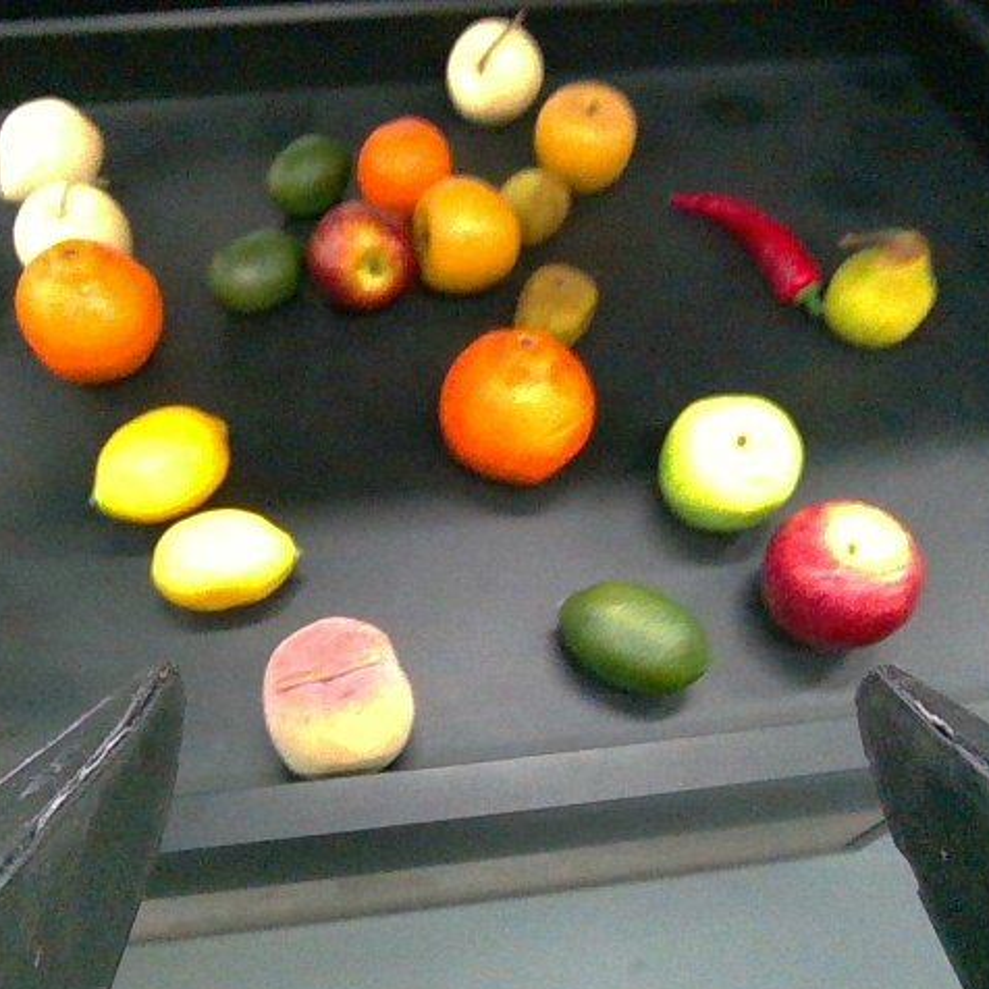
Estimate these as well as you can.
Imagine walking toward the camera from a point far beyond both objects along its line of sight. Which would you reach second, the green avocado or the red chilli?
The green avocado.
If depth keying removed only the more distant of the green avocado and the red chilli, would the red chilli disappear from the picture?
Yes.
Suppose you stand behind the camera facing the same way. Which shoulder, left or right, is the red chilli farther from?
Left.
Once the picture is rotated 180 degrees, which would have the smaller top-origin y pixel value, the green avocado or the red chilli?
The green avocado.
